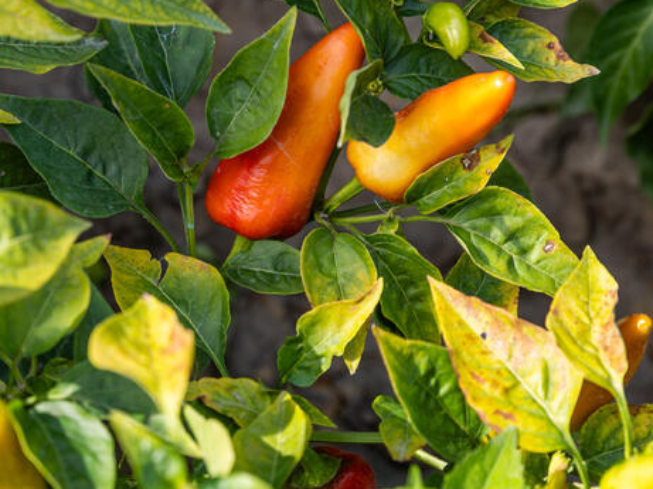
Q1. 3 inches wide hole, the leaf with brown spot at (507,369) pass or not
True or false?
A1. True.

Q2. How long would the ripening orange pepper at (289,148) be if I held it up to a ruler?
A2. 4.3 inches.

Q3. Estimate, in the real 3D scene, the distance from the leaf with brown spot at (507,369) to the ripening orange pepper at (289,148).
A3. 6.0 inches.

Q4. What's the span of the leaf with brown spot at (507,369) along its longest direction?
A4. 3.5 inches.

